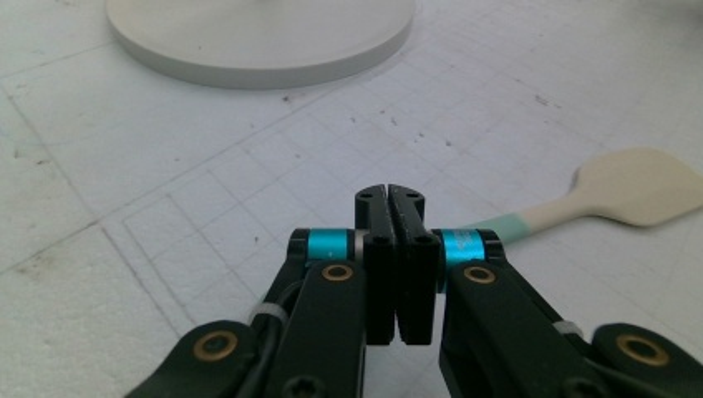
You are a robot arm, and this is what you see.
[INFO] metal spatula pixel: No metal spatula in this image.
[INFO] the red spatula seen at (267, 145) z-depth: No red spatula in view.
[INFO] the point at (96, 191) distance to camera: 151 mm.
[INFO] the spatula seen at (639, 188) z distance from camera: 169 mm.
